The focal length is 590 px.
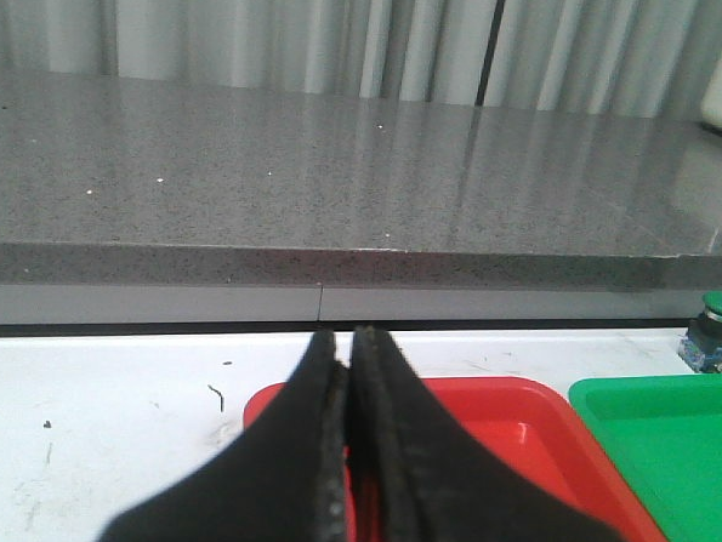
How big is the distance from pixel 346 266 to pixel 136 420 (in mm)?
222

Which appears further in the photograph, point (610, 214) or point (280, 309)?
point (610, 214)

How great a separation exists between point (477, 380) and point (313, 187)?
300 millimetres

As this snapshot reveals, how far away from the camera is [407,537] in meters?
0.07

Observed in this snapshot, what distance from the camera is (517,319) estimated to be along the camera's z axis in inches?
25.65

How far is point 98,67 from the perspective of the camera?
1011mm

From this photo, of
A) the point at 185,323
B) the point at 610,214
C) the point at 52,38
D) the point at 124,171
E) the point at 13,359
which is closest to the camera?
the point at 13,359

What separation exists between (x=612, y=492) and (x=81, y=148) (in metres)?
0.65

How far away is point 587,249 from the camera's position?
0.62 meters

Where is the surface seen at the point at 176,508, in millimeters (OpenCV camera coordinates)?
(-19, 25, 63)

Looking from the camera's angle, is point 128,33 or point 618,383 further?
point 128,33

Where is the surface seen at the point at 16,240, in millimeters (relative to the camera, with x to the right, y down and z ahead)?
(-287, -26, 496)

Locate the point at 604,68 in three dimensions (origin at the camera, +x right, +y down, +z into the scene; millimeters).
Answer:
(468, -389, 1136)

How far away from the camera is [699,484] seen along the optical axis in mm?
476

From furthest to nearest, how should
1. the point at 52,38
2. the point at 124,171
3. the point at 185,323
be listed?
the point at 52,38 > the point at 124,171 > the point at 185,323

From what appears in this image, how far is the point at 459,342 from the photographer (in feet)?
2.02

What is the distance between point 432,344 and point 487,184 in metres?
0.27

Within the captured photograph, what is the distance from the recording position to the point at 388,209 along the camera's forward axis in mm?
655

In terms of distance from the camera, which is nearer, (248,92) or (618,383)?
(618,383)

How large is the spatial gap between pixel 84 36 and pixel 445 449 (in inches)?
42.89

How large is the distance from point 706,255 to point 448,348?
0.30 m

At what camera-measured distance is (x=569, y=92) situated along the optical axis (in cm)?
116.4

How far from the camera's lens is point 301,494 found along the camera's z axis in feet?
0.22
